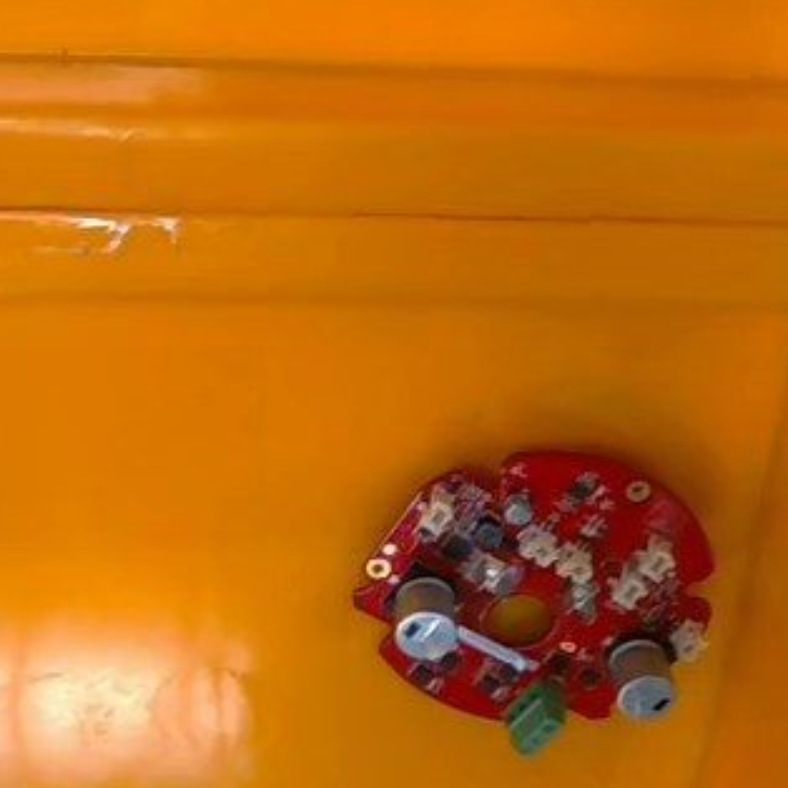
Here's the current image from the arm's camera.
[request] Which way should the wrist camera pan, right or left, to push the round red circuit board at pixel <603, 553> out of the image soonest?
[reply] left
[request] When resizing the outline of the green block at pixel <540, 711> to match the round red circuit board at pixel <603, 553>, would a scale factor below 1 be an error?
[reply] yes
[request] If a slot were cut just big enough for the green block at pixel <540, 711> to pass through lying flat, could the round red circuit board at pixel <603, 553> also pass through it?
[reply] no
